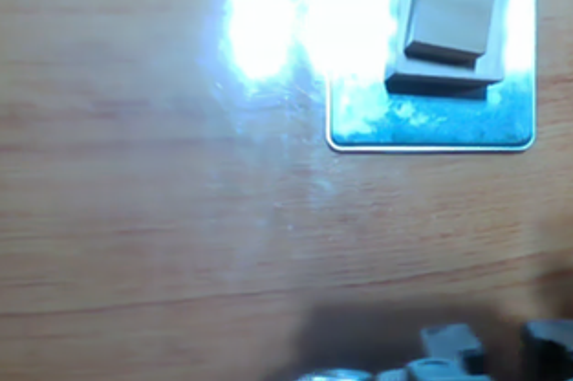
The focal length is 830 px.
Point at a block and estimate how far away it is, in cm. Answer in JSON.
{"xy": [451, 10], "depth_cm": 33.1}
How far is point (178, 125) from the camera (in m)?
0.418
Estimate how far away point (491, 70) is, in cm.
36.0
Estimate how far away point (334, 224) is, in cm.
42.2
